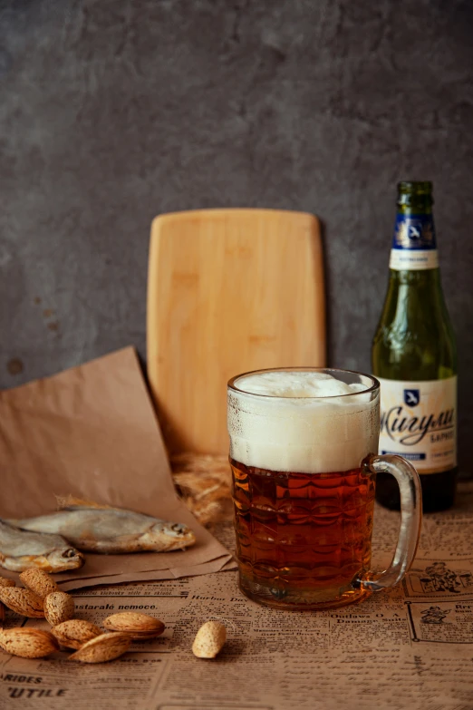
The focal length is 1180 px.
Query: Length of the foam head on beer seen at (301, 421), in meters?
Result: Somewhere around 0.089 m.
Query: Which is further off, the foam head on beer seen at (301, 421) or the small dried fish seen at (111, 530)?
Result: It would be the small dried fish.
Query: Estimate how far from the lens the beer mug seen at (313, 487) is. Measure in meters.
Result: It's about 0.704 m away.
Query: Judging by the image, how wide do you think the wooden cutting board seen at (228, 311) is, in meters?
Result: Maybe 0.222 m.
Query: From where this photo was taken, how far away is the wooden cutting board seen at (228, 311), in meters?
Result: About 1.004 m.
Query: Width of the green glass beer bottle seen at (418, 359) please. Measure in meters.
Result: About 0.064 m across.
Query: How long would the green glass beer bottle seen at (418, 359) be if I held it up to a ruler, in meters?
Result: Looks like 0.250 m.
